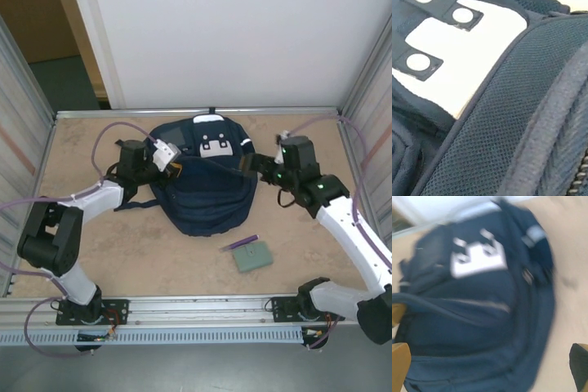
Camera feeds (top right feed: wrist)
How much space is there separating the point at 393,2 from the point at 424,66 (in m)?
0.075

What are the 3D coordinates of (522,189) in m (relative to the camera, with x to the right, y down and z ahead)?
(0.006, 0.017, 0.061)

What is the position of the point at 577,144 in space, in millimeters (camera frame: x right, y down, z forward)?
(17, 9, 67)

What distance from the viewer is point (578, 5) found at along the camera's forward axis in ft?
1.360

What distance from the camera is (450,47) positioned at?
22.2 centimetres

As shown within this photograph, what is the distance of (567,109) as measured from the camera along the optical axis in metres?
0.070

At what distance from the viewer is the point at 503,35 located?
0.760 ft

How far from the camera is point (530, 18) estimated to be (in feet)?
0.814

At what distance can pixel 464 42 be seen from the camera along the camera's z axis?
226mm

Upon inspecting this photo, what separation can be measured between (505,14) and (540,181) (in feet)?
0.651

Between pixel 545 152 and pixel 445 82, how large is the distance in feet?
0.466

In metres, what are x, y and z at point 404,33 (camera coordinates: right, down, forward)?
(-0.058, -0.043, 0.230)

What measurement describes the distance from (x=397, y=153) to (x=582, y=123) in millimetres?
127

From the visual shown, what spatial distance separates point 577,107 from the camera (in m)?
0.071

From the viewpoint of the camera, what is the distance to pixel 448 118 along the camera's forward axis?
0.602 ft

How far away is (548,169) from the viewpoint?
0.210 feet
